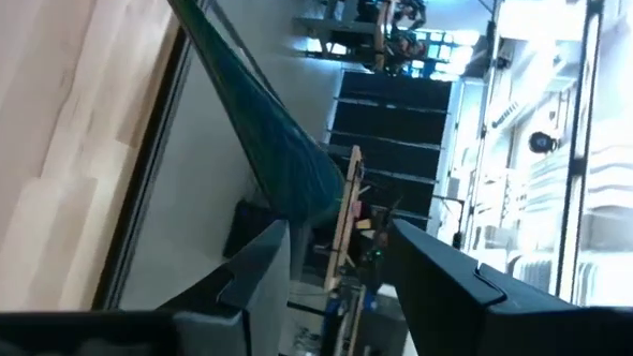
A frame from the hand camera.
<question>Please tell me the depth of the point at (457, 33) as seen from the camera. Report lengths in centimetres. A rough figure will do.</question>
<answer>About 388 centimetres</answer>
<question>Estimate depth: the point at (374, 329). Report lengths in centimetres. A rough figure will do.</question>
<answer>About 329 centimetres</answer>
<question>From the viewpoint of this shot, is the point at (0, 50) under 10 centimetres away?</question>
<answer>No</answer>
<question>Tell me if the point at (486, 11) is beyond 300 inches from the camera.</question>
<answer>No</answer>
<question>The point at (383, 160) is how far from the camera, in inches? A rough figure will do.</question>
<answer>About 172 inches</answer>
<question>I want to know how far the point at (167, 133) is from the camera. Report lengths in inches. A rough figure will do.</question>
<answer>About 21 inches</answer>
